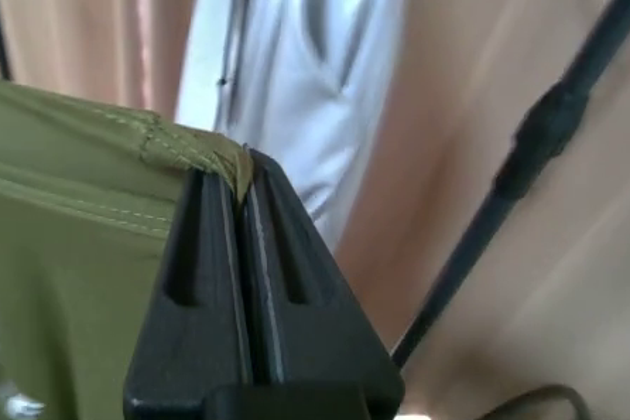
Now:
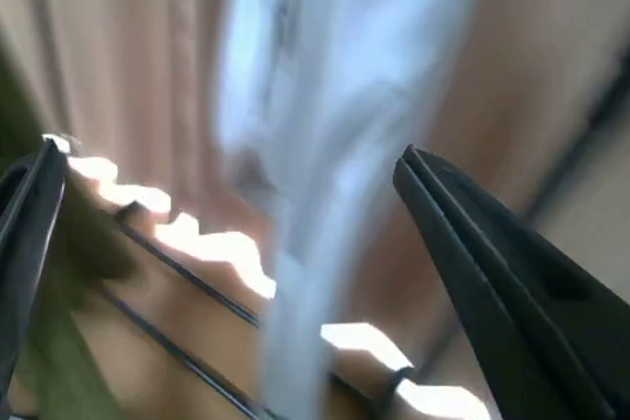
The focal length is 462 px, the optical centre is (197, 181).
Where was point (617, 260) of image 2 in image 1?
[540, 297]
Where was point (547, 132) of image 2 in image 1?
[473, 184]
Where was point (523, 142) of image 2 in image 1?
[454, 192]
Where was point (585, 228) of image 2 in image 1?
[511, 269]
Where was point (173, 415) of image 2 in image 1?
out of view
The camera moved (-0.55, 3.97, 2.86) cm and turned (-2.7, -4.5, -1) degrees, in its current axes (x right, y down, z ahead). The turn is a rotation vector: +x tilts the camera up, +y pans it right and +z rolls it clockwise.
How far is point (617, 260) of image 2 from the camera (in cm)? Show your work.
Same point in image 1: (540, 297)
Lens distortion: too large to triangulate
Estimated depth ≈ 53.9 cm
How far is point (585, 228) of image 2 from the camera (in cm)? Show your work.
Same point in image 1: (511, 269)
Lens distortion: too large to triangulate
Estimated depth ≈ 53.7 cm
